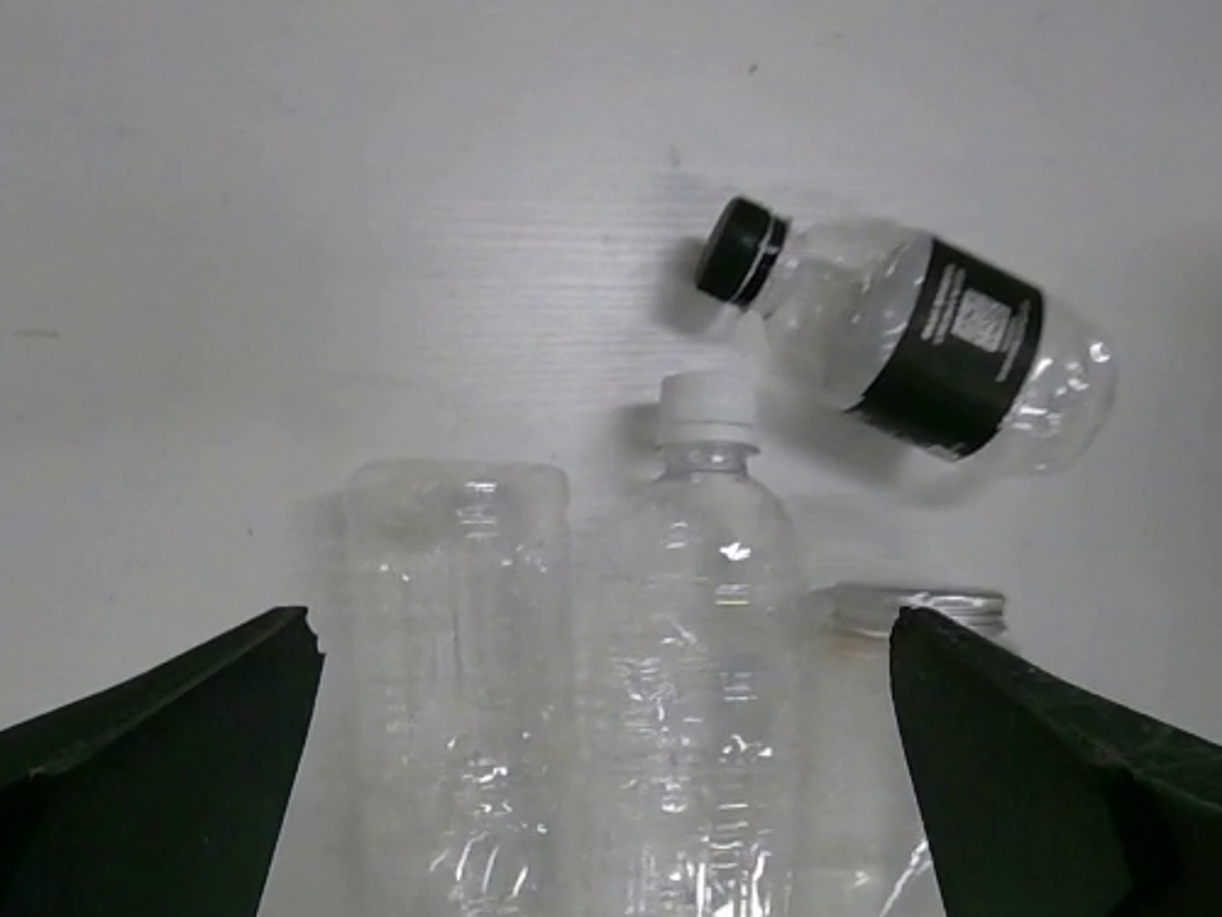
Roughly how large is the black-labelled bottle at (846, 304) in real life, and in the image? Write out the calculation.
True span ≈ 13.6 cm
Edges: (707, 242), (1102, 419)
Span in the image = sqrt((1102 - 707)^2 + (419 - 242)^2) = 433 px
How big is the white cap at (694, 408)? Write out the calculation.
True span ≈ 2.8 cm
Edges: (661, 408), (753, 408)
Span in the image = 753 - 661 = 92 px
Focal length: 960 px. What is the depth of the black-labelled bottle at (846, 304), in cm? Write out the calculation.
Distance from the camera = focal length * true span / span in the image = 960 * 13.6 / 433 = 30.2 cm
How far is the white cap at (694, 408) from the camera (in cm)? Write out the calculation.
Distance from the camera = focal length * true span / span in the image = 960 * 2.8 / 92 = 29.2 cm
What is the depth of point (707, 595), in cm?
31.2
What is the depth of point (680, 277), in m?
0.322
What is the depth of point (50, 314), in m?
0.275
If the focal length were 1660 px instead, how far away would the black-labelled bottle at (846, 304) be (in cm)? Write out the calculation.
Distance from the camera = focal length * true span / span in the image = 1660 * 13.6 / 433 = 52.1 cm
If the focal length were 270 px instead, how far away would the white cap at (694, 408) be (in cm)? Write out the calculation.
Distance from the camera = focal length * true span / span in the image = 270 * 2.8 / 92 = 8.2 cm
